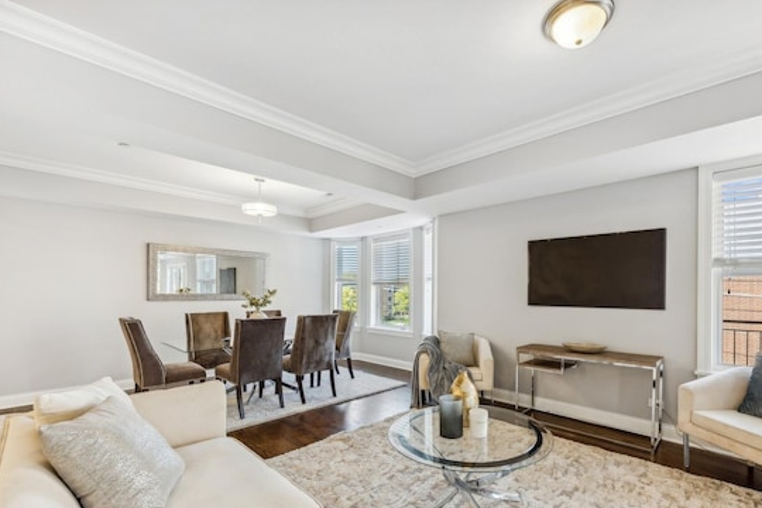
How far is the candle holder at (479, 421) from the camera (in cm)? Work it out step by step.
Opposite edges: (478, 406), (478, 438)
True span ≈ 17.6 cm
Span in pixels = 438 − 406 = 32 px
Focal length ≈ 380 px
Distance = focal length × true span ÷ span in pixels = 380 × 17.6 ÷ 32 = 209.0 cm
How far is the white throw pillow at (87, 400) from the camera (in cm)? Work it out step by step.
Opposite edges: (32, 412), (129, 396)
True span ≈ 39.3 cm
Span in pixels = √((129 − 32)² + (412 − 396)²) = 98 px
Distance = focal length × true span ÷ span in pixels = 380 × 39.3 ÷ 98 = 152.4 cm
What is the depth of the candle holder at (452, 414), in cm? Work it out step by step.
Opposite edges: (449, 393), (451, 439)
True span ≈ 25.0 cm
Span in pixels = √((451 − 449)² + (439 − 393)²) = 46 px
Distance = focal length × true span ÷ span in pixels = 380 × 25.0 ÷ 46 = 206.5 cm
